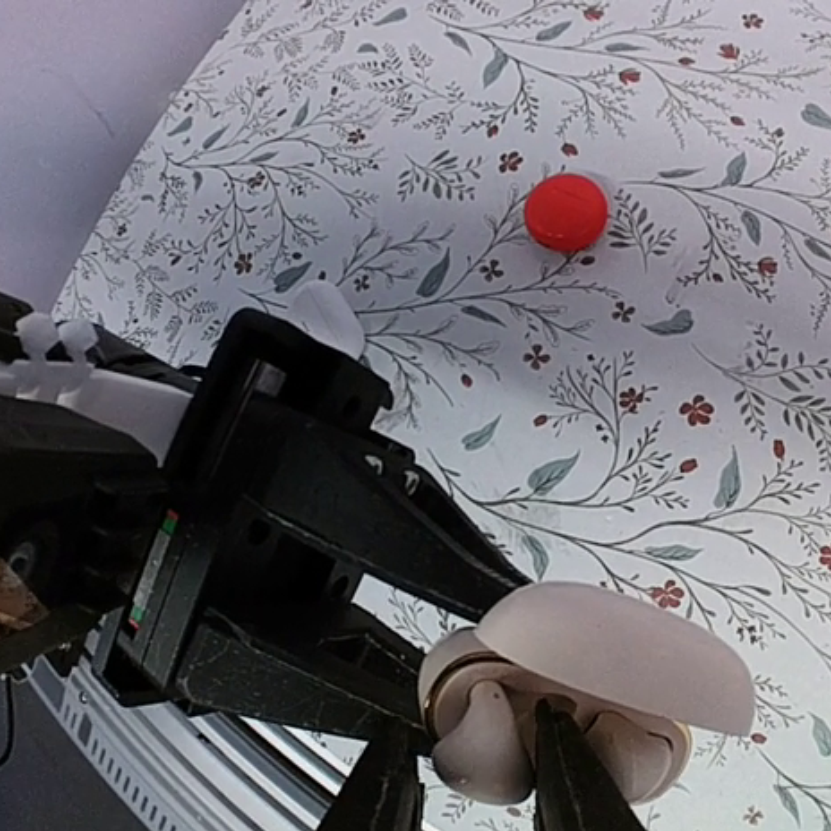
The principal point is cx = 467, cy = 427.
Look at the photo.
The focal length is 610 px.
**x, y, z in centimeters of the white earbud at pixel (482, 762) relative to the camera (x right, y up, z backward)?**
(0.3, -5.3, -8.6)

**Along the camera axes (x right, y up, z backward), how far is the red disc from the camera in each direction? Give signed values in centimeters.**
(5.6, 12.0, -33.0)

